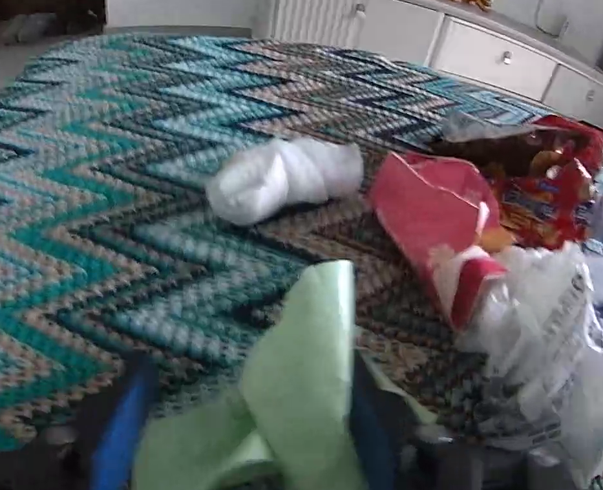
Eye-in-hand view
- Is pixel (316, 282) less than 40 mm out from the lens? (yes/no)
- No.
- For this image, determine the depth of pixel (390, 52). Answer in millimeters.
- 1277 mm.
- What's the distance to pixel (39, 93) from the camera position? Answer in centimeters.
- 22.3 cm.
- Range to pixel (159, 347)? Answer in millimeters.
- 127 mm.
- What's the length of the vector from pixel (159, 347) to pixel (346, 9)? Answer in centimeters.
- 131.4 cm.
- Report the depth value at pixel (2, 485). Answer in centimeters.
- 5.2 cm.
